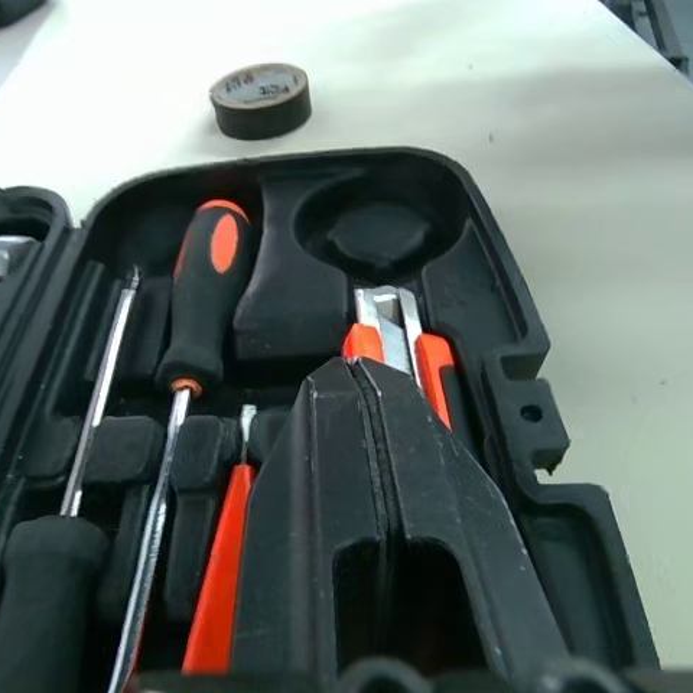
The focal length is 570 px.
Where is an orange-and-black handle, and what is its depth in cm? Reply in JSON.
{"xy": [202, 288], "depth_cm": 17.9}
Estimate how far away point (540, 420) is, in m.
0.130
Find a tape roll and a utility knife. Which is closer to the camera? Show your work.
Tape roll: pixel (260, 100), depth ≈ 28.8 cm
Utility knife: pixel (386, 334), depth ≈ 15.7 cm
Comparison: 15.7 < 28.8
Answer: utility knife
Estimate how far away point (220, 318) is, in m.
0.172
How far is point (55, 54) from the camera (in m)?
0.412
